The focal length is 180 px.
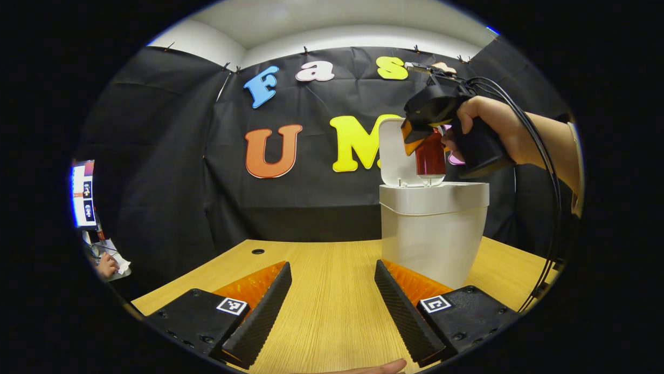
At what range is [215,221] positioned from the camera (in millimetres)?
716

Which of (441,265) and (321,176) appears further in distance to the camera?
(321,176)

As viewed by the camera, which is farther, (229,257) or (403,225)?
(229,257)

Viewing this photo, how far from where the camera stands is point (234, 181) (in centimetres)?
72.9

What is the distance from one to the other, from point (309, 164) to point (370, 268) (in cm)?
52.2

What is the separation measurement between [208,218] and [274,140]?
22.17 inches

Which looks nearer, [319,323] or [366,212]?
[319,323]

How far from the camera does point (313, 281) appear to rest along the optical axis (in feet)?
1.24

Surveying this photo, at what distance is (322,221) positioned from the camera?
2.259ft

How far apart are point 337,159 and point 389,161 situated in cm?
35.9

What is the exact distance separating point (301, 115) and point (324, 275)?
0.76 metres

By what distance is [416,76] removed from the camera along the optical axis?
736 mm

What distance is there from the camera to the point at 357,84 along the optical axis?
0.75 metres

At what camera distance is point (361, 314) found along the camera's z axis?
0.803 ft

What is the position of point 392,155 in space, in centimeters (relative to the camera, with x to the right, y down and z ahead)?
(14.5, -8.8, 39.0)

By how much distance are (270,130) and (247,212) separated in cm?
45.1

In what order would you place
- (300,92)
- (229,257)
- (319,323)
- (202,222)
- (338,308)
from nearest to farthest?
(319,323) → (338,308) → (229,257) → (202,222) → (300,92)

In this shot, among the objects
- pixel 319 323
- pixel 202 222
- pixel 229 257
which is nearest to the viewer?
pixel 319 323

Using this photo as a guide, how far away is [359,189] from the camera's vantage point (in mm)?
695

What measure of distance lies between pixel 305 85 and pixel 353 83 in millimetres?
248

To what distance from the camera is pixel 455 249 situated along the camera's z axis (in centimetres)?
22.3

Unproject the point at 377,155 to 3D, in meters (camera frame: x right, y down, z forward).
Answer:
(0.198, -0.157, 0.724)

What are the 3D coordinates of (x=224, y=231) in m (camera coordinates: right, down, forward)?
(-0.549, 0.248, 0.727)
